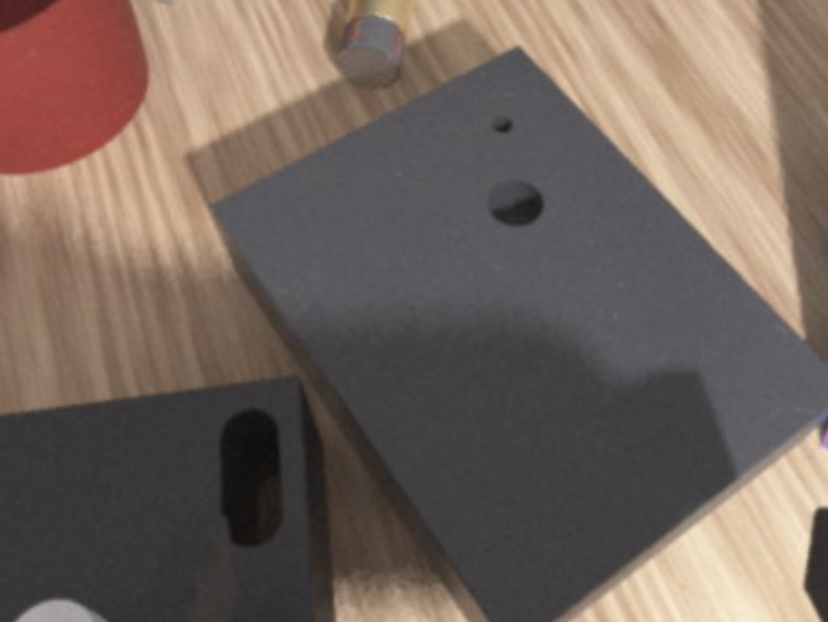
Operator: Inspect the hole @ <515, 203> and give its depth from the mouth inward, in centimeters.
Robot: 1.0 cm
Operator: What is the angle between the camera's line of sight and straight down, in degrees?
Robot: 27 degrees
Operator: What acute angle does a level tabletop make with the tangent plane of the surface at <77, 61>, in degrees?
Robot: 88 degrees
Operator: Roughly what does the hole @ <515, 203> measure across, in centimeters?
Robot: 1.5 cm
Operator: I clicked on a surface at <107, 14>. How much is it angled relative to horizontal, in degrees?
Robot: 88 degrees
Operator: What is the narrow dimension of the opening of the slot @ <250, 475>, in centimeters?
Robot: 1.3 cm
